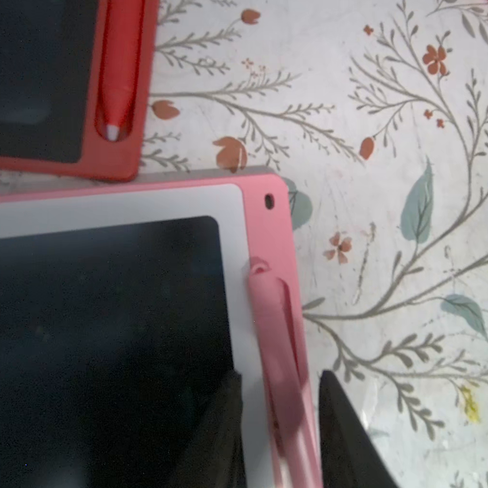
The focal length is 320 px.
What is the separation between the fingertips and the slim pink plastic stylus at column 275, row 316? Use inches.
0.7 in.
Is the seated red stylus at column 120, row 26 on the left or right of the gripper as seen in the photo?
Left.
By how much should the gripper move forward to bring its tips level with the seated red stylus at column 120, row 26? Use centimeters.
4.7 cm.
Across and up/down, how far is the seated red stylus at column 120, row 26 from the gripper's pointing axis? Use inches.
Left: 1.9 in and up: 3.5 in.
